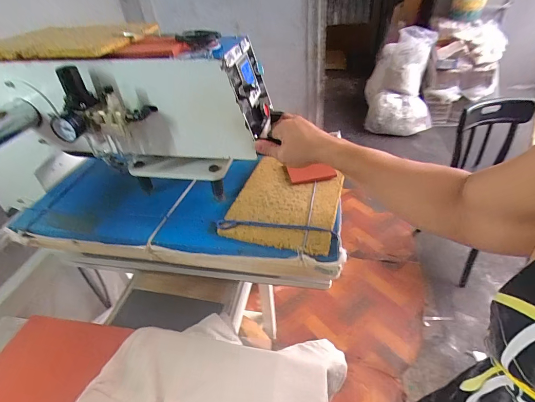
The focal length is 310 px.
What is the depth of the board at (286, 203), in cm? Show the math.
Endpoints: (217, 222), (330, 247)
Real size ≈ 20.7 cm
Size in pixels = √((330 − 217)² + (247 − 222)²) = 116 px
Depth = focal length × real size / size in pixels = 310 × 20.7 / 116 = 55.3 cm
